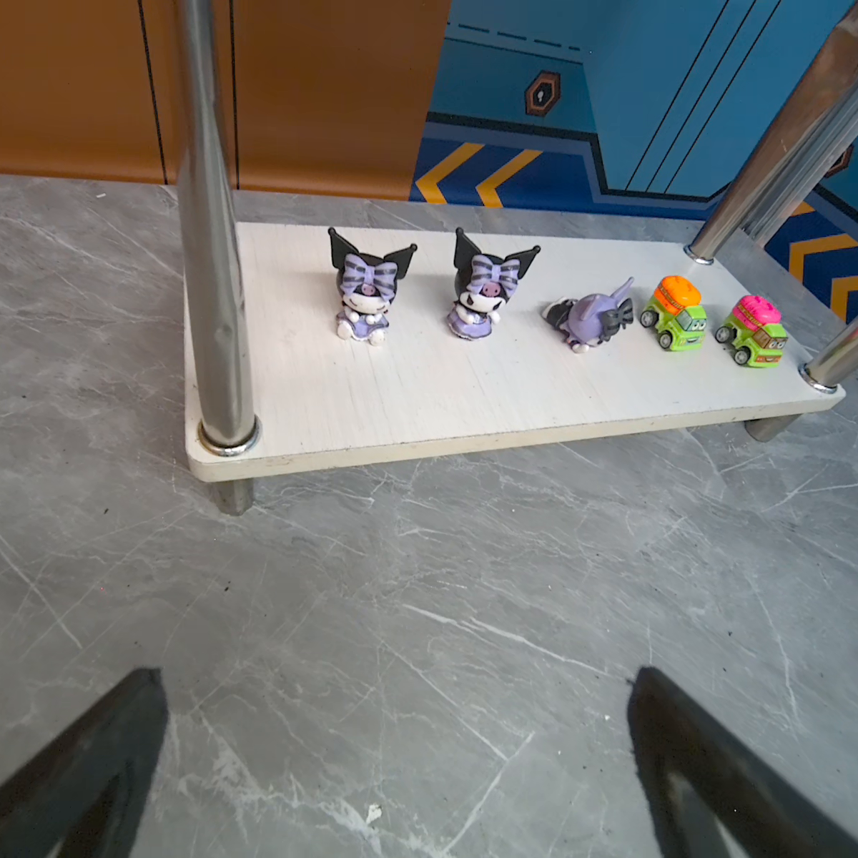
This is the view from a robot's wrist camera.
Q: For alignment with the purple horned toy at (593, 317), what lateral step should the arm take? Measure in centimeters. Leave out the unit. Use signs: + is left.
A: -13.0
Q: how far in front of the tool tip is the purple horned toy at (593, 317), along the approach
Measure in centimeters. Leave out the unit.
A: 25.4
